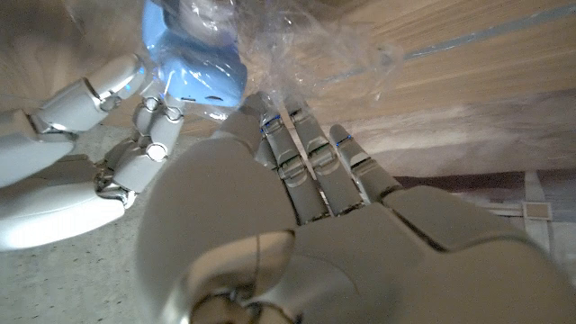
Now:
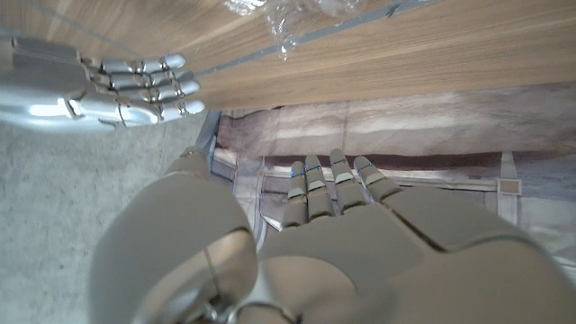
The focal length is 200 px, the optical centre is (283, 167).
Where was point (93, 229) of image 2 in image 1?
[122, 278]
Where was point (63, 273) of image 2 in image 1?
out of view
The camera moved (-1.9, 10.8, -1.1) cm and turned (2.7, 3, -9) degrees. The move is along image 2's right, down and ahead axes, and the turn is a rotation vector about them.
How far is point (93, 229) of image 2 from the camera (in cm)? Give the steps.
Same point in image 1: (122, 278)
Lens distortion: small, but non-square pixels can throw off triangulation
Estimated depth ≈ 66.6 cm
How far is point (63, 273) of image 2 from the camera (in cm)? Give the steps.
Same point in image 1: out of view, so can't triangulate
Estimated depth ≈ 62.2 cm
